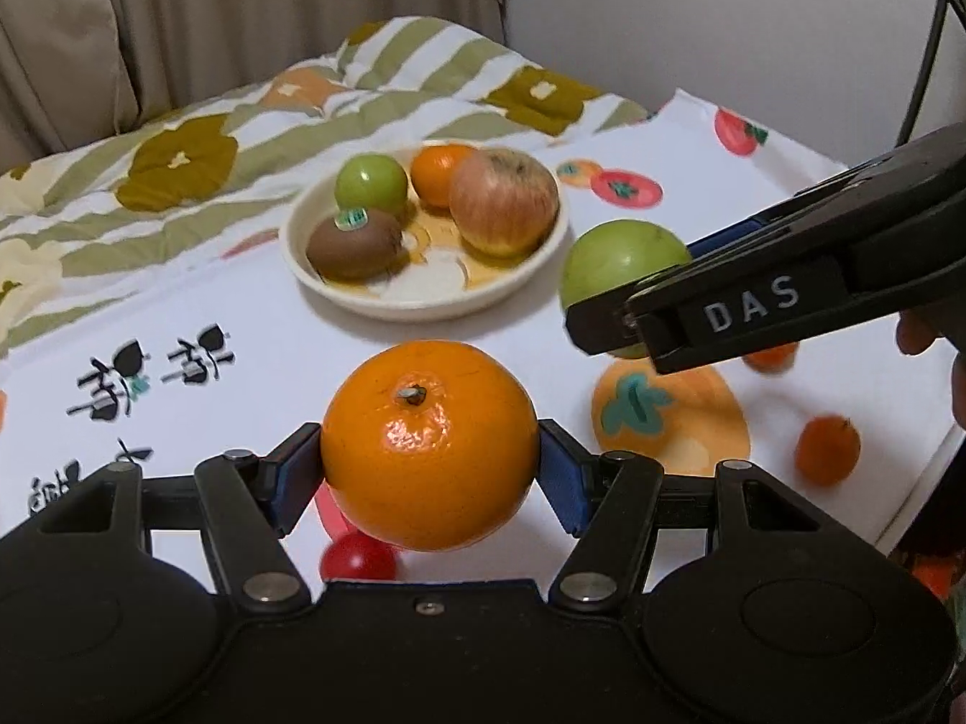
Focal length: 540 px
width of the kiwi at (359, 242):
6 centimetres.
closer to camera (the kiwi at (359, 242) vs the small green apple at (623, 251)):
The small green apple.
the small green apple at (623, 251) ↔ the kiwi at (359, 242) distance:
20 centimetres.
